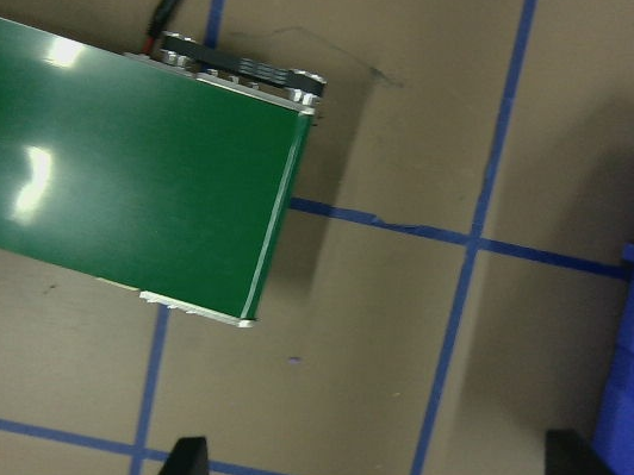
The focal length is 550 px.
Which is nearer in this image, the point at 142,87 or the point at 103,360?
the point at 142,87

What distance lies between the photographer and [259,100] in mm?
371

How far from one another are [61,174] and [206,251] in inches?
4.36

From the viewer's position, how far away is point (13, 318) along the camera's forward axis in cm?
46.9

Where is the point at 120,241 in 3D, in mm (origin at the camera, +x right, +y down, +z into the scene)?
(-136, 3, 388)

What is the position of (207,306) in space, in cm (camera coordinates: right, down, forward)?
(-7.8, 5.0, 39.9)

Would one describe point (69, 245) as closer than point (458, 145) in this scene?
Yes

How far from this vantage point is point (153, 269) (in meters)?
0.392

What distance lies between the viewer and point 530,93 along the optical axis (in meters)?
0.444

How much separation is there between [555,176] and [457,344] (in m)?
0.163

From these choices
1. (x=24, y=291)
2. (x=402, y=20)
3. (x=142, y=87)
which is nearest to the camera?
(x=142, y=87)

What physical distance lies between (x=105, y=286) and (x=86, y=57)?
188 mm

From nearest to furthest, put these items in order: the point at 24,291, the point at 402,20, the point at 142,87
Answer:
the point at 142,87 → the point at 402,20 → the point at 24,291

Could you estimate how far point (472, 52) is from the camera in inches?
17.28

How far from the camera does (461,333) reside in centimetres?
47.1

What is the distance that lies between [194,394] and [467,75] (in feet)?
1.147

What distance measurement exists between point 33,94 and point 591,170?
0.425m

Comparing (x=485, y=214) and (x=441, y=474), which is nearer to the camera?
(x=485, y=214)

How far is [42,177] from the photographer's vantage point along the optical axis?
38.3 centimetres

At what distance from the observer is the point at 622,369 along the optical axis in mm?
454

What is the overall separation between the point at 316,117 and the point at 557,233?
0.732 ft

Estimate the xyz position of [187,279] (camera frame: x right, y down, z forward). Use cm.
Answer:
(-9.1, 2.9, 39.3)

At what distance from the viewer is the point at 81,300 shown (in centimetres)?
46.8
